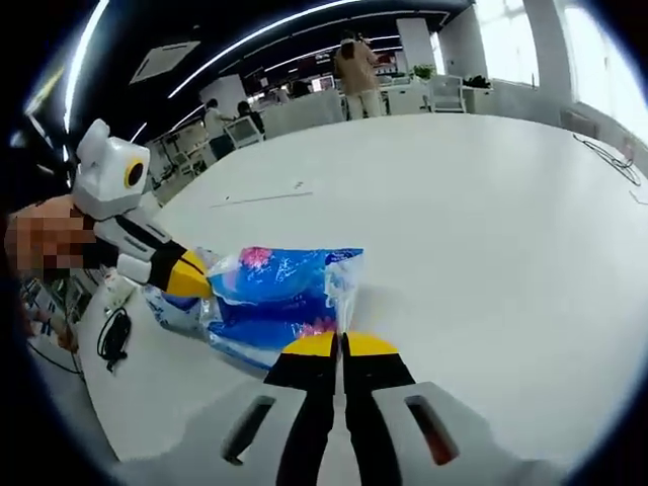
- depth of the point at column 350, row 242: 24.4 centimeters
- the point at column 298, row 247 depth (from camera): 26.0 centimeters
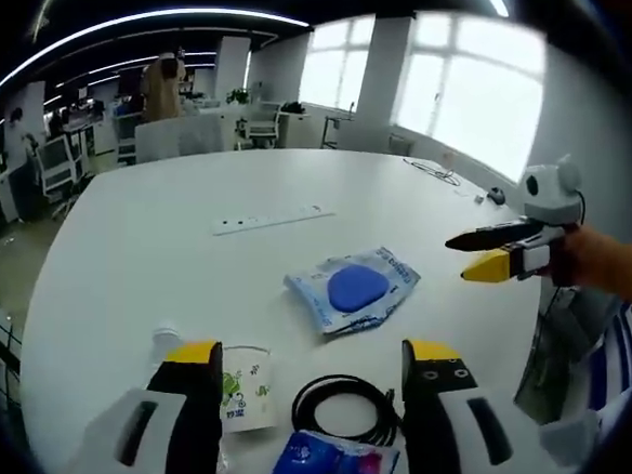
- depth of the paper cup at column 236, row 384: 15.7 centimeters
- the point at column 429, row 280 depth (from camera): 41.2 centimeters
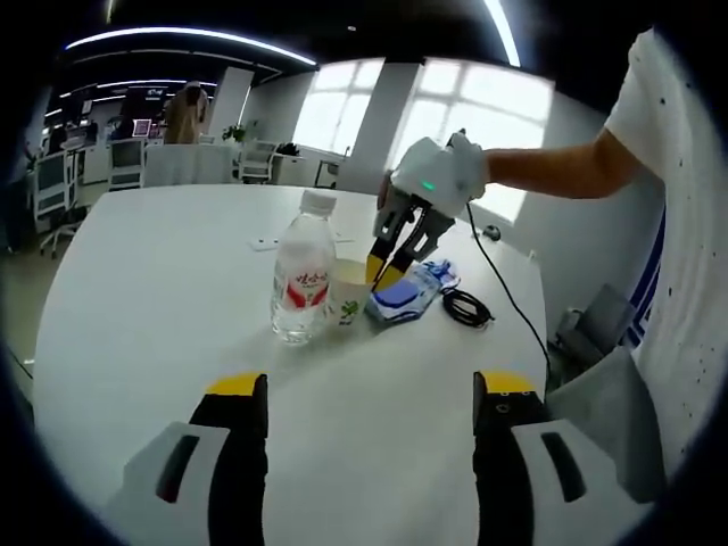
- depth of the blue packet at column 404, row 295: 43.8 centimeters
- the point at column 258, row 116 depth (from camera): 471.9 centimeters
